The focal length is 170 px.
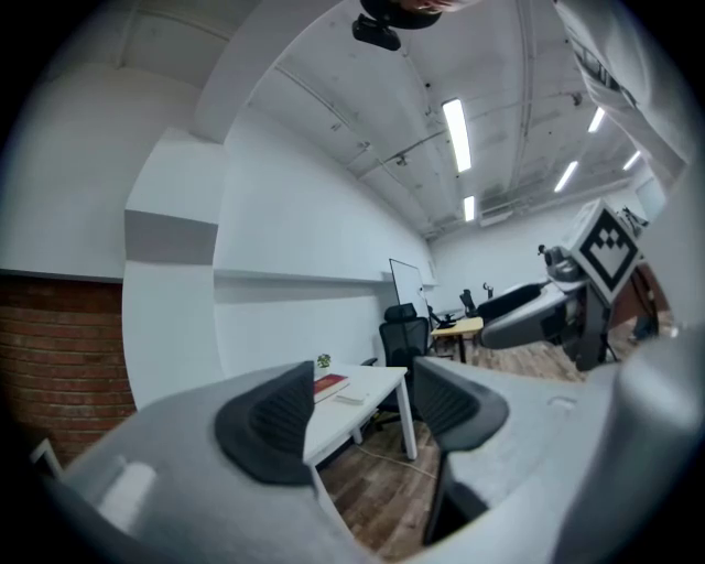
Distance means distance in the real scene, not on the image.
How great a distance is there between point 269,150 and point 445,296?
190.34 inches

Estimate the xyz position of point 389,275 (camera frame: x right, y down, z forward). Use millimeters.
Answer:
(391, -68, 2065)

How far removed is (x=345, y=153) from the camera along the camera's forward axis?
1714 millimetres

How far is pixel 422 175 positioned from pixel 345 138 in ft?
5.190

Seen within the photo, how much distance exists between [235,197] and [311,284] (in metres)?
0.789

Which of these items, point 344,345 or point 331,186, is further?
point 331,186

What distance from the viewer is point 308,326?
116.2cm

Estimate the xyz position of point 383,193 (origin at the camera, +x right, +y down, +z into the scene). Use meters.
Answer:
(0.438, -1.509, 2.634)

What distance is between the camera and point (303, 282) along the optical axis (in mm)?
1218

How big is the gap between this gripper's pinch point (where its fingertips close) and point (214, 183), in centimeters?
92.9

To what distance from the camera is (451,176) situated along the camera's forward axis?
2.527 meters

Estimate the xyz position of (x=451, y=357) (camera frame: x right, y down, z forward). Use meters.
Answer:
(1.526, 1.256, 2.394)

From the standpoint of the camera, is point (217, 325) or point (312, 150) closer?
point (217, 325)

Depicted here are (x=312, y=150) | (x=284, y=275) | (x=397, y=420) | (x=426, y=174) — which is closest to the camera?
(x=284, y=275)

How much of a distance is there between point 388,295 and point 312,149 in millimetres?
1980

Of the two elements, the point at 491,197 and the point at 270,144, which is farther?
the point at 491,197

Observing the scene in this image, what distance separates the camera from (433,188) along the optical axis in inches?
110.78

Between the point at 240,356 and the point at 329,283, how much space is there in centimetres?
87.8

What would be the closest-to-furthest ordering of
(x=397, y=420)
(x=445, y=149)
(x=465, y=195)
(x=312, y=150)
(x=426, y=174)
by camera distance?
1. (x=397, y=420)
2. (x=312, y=150)
3. (x=445, y=149)
4. (x=426, y=174)
5. (x=465, y=195)

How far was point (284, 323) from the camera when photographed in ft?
3.352

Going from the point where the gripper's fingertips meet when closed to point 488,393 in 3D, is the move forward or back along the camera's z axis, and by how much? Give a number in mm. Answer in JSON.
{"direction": "back", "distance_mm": 64}

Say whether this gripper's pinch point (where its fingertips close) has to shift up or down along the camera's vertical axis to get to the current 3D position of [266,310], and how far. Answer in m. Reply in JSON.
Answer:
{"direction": "down", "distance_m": 0.125}

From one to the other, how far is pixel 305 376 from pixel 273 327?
104.0 cm

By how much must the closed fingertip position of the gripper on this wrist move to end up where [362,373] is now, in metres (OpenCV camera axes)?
(0.022, 0.549, 0.887)

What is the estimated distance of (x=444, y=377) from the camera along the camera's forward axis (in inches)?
2.63

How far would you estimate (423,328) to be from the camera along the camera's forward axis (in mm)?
1450

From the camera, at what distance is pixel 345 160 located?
180.6 centimetres
